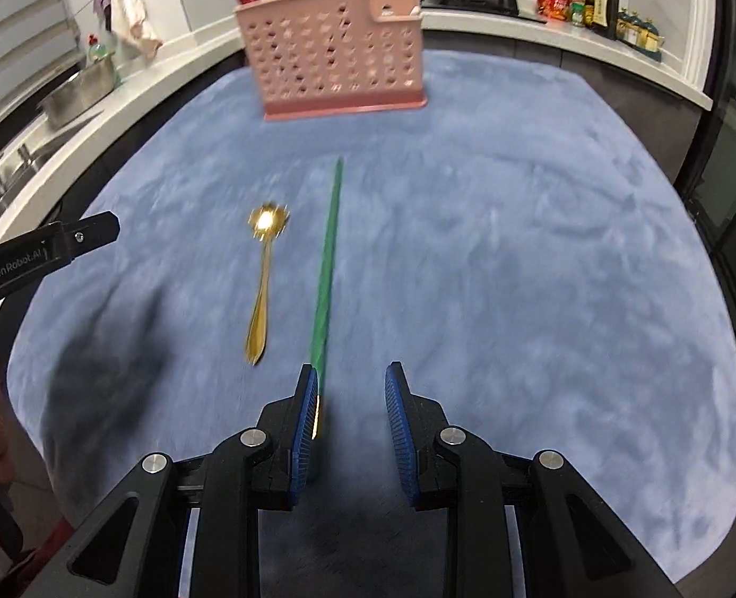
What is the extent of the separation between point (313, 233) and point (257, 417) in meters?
0.125

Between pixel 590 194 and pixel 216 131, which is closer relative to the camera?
pixel 590 194

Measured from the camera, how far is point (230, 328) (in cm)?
18.4

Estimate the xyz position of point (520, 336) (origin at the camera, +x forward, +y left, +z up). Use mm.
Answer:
(163, -82, -20)

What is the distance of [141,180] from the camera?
1.006 feet

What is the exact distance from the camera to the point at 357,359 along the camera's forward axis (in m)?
0.166

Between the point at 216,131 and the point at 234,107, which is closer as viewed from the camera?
the point at 216,131

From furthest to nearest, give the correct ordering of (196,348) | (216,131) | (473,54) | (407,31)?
(473,54) → (216,131) → (407,31) → (196,348)

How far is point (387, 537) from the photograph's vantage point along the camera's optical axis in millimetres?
117

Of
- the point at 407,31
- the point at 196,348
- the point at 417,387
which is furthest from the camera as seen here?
the point at 407,31

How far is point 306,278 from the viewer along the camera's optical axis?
0.198 metres

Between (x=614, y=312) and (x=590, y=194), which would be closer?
(x=614, y=312)

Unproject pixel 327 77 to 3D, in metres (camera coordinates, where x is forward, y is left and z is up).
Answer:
(0.280, 0.039, 0.226)

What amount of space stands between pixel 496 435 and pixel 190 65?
0.766 meters

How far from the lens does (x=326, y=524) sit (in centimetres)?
12.2

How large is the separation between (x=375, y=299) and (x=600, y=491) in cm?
16.4

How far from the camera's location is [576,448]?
126 mm

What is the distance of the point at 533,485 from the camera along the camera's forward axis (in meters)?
0.065

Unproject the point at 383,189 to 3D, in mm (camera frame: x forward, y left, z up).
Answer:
(236, -12, 82)

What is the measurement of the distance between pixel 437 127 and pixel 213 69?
610 mm

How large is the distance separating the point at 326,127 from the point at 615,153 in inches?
12.45

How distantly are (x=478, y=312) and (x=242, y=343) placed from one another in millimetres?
133

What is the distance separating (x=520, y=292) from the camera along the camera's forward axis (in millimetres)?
177
